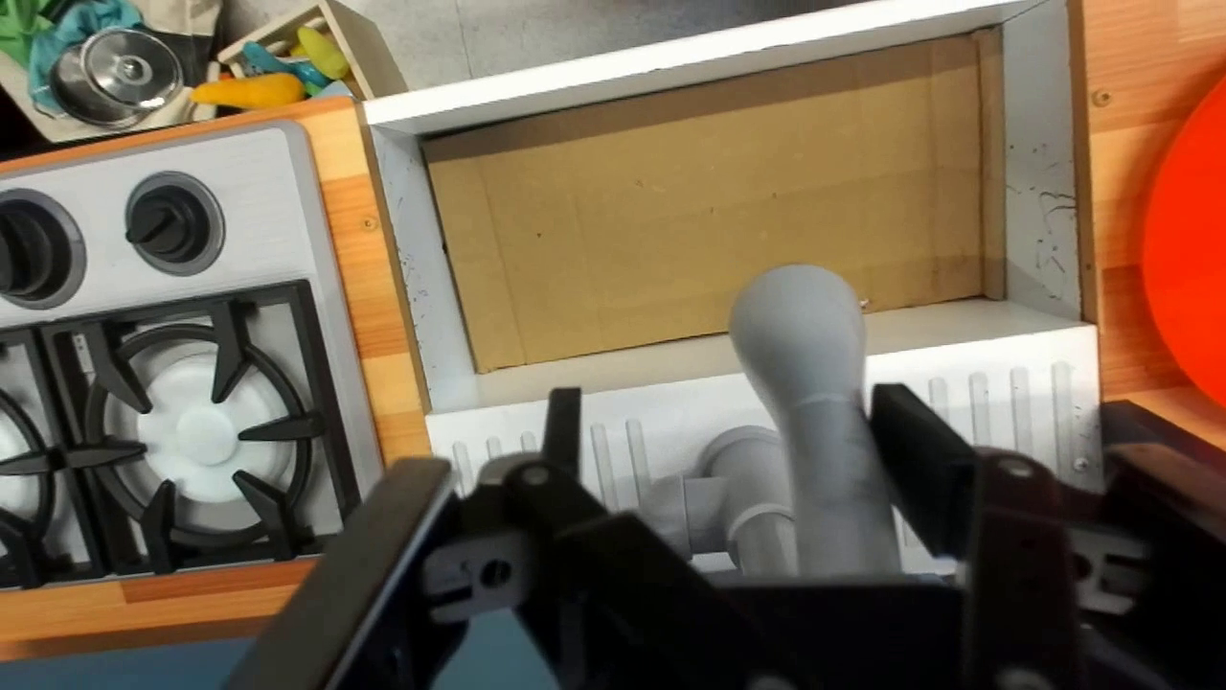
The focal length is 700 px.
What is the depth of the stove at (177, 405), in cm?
34.9
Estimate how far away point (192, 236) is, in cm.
33.1
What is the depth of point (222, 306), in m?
0.327
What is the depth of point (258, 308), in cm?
34.2
